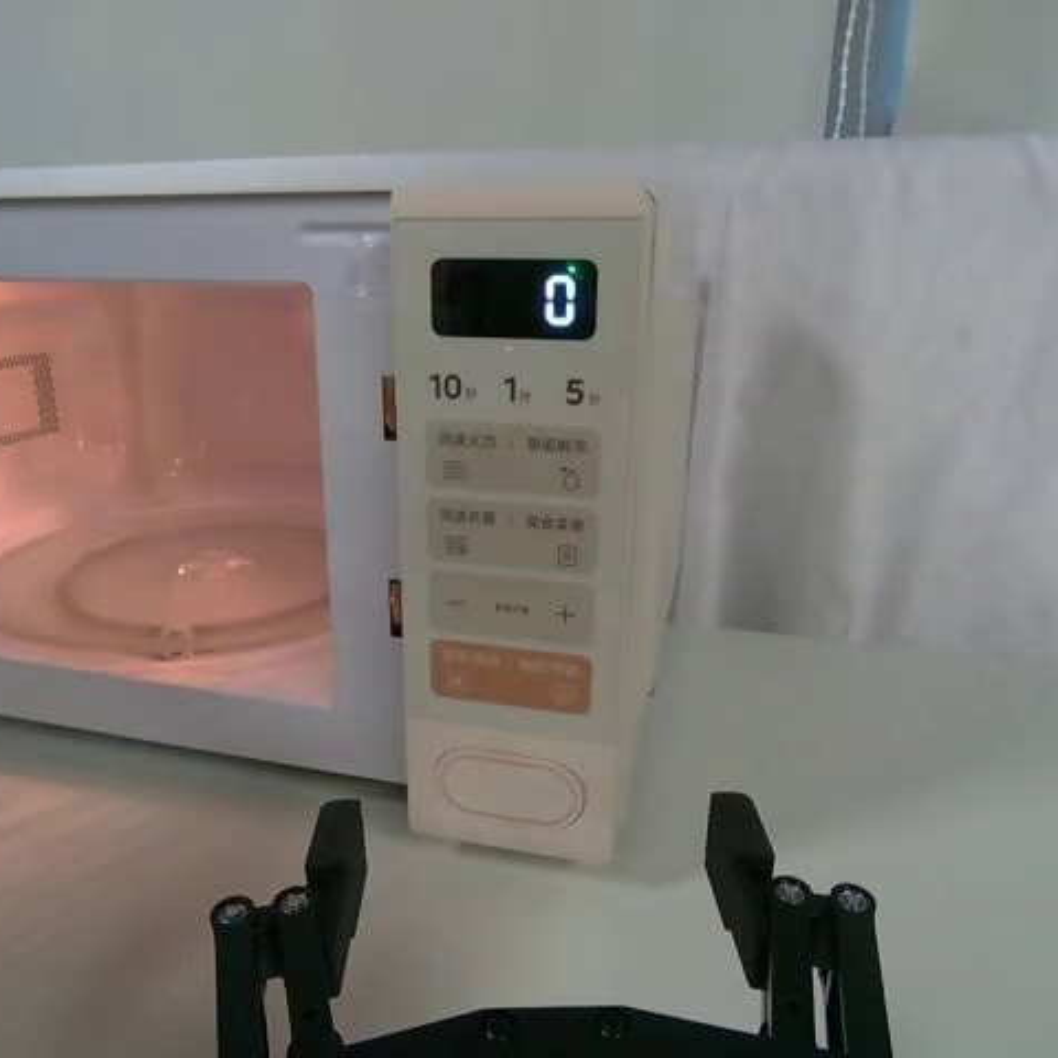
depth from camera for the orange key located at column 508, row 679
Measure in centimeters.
31.5 centimeters
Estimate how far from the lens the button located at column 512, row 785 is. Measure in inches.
12.9 inches
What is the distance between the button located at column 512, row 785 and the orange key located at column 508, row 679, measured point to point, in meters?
0.045 meters
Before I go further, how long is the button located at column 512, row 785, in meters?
0.056 meters
